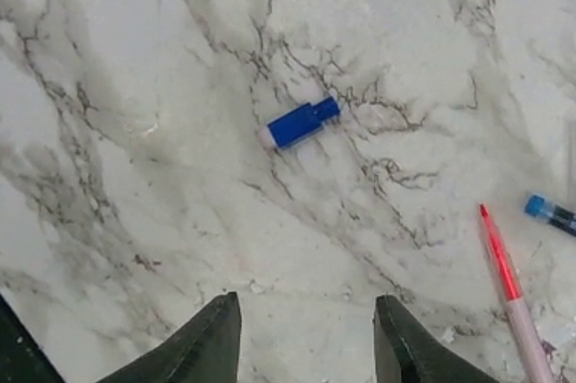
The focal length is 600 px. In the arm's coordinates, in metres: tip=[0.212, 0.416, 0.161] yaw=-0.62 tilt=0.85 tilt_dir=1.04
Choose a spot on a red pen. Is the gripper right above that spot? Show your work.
Red pen: at (517, 312)
Going straight down, the gripper lands at: (350, 262)
Offset right in the picture ≈ 0.076 m
Offset up in the picture ≈ -0.023 m
Picture right, in the arm's axes = (cos(yaw), sin(yaw)) = (cos(-0.62), sin(-0.62)) = (0.814, -0.581)
Picture up, in the arm's axes = (-sin(yaw), cos(yaw)) = (0.581, 0.814)
Move = offset right × picture right + offset up × picture up = 0.076 × (0.814, -0.581) + (-0.023) × (0.581, 0.814) = (0.049, -0.063) m
Goal = tip + move = (0.212, 0.416) + (0.049, -0.063) = (0.261, 0.353) m
Distance to move = √(0.049² + (-0.063)²) = 0.080 m
Lined up (within 0.02 m)? 0.080 ≥ 0.02, so no
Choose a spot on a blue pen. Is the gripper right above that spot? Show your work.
Blue pen: at (538, 208)
Going straight down, the gripper lands at: (350, 262)
Offset right in the picture ≈ 0.086 m
Offset up in the picture ≈ 0.024 m
Picture right, in the arm's axes = (cos(yaw), sin(yaw)) = (cos(-0.62), sin(-0.62)) = (0.814, -0.581)
Picture up, in the arm's axes = (-sin(yaw), cos(yaw)) = (0.581, 0.814)
Move = offset right × picture right + offset up × picture up = 0.086 × (0.814, -0.581) + 0.024 × (0.581, 0.814) = (0.084, -0.030) m
Goal = tip + move = (0.212, 0.416) + (0.084, -0.030) = (0.296, 0.386) m
Distance to move = √(0.084² + (-0.030)²) = 0.089 m
Lined up (within 0.02 m)? 0.089 ≥ 0.02, so no
